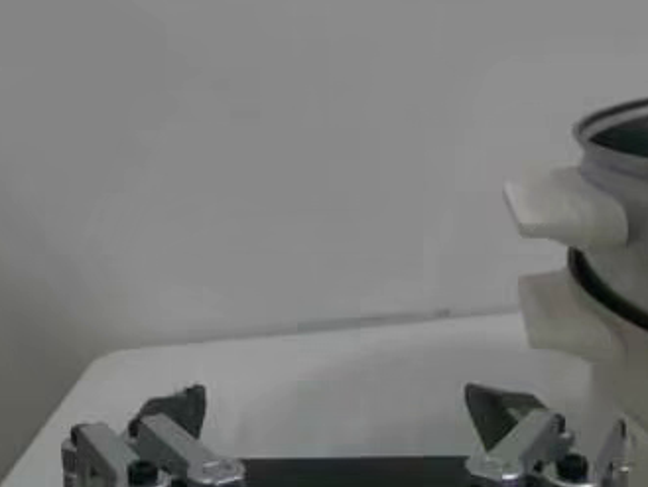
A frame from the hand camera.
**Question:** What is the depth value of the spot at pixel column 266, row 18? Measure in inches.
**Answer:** It's 22.6 inches away.

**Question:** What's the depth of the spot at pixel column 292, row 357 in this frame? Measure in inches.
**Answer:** Estimated at 23.9 inches.

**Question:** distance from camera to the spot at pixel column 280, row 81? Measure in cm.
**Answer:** Somewhere near 59.1 centimetres.

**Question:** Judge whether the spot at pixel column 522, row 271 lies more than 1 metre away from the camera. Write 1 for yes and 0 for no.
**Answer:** 0

